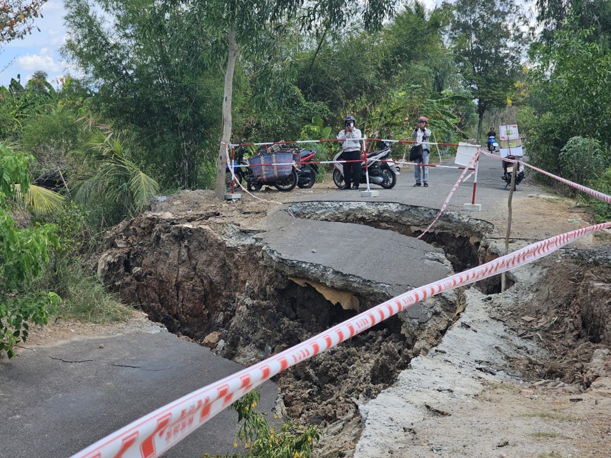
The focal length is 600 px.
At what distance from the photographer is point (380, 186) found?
43.2ft

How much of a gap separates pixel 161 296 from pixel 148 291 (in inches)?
10.1

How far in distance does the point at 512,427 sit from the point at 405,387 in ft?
3.52

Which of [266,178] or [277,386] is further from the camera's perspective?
[266,178]

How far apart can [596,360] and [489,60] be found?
34.7 meters

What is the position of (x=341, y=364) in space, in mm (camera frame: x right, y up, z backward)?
(418, -1581, -6953)

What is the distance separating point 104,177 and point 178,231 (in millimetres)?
2849

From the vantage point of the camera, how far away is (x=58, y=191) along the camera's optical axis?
42.7 feet

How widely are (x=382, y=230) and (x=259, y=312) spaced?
7.34 feet

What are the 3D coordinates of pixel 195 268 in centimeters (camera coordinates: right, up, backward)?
(-181, -65, -980)

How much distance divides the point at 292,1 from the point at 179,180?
4876mm

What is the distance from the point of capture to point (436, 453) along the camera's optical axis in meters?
3.55

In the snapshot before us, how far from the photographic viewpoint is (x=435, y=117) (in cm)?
2350

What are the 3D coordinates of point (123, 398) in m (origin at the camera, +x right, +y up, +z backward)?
(-1.88, -1.75, -6.17)

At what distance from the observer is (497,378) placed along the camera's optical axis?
5.03 meters

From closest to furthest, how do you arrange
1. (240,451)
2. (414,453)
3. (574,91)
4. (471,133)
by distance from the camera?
(414,453), (240,451), (574,91), (471,133)

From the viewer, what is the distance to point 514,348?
5.73m

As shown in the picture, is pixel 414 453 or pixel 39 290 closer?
pixel 414 453

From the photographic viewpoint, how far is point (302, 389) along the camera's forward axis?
706cm

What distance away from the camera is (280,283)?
833 centimetres

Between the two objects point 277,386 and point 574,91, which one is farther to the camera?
point 574,91

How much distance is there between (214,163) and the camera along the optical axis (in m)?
14.4

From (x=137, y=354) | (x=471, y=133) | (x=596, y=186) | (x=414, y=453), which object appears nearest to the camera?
(x=414, y=453)
